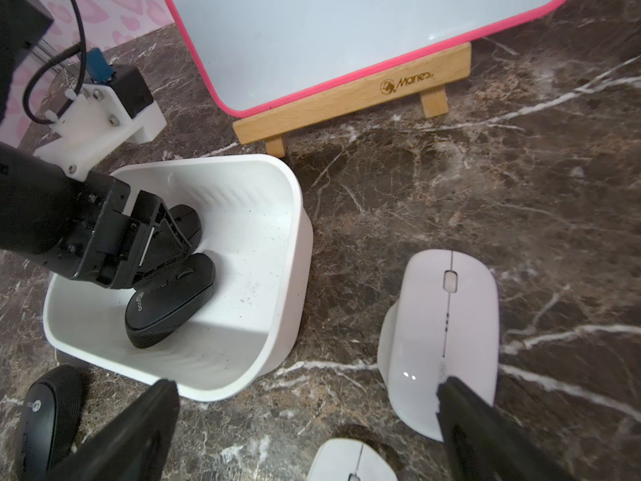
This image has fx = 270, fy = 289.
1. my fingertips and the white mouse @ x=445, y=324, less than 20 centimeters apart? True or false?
true
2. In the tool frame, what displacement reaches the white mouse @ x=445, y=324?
Using the gripper's own axes, the move from the fingertips to the white mouse @ x=445, y=324 is 8.4 centimeters to the right, 2.6 centimeters down and 6.2 centimeters forward.
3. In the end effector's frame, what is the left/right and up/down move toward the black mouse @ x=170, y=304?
The sideways and vertical offset from the gripper's axis to the black mouse @ x=170, y=304 is 12.0 centimeters to the left and 6.6 centimeters down.
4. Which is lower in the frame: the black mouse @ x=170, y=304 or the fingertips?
The fingertips are lower in the frame.
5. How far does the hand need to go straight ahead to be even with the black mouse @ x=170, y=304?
The black mouse @ x=170, y=304 is 12.8 centimeters ahead.
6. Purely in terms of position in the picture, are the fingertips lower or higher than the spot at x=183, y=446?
The fingertips are higher in the picture.
